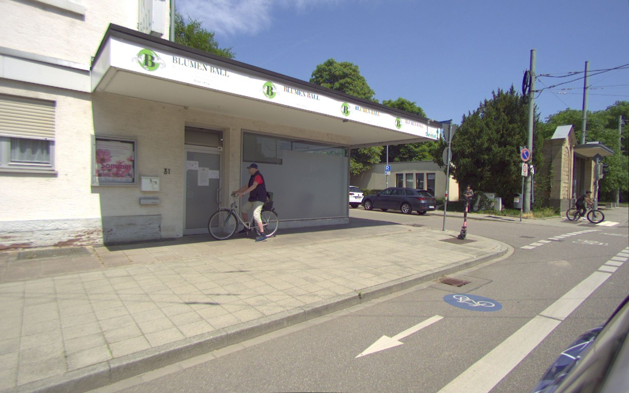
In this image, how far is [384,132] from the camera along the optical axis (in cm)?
1086

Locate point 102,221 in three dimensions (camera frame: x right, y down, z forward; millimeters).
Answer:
(-4323, 582, 6753)

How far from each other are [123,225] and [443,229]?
32.2 feet

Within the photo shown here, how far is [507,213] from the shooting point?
17.6 metres

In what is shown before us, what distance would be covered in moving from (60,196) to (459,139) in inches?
765

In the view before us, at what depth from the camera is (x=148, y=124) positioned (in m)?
7.32

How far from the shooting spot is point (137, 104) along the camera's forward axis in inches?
281

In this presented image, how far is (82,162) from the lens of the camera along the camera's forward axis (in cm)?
651

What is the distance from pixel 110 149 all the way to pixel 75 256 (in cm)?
225

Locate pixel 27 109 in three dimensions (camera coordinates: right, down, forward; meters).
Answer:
(-5.22, -1.47, 5.99)

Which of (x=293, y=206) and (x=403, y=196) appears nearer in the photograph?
(x=293, y=206)

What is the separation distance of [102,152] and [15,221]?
1.88m

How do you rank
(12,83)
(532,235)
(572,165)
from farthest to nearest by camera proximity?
(572,165)
(532,235)
(12,83)

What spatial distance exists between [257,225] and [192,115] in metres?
3.02

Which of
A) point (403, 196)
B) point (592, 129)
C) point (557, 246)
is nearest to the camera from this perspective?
point (557, 246)

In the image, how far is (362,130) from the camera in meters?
10.5

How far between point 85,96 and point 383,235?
7820 millimetres

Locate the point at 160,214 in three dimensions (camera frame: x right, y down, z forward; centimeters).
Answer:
(-346, 47, 749)

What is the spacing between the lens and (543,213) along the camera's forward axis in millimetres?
17857

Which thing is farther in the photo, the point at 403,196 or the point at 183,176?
the point at 403,196

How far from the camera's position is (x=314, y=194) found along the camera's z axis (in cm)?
1061

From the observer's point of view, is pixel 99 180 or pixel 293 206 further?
pixel 293 206

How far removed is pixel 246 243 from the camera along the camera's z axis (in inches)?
289
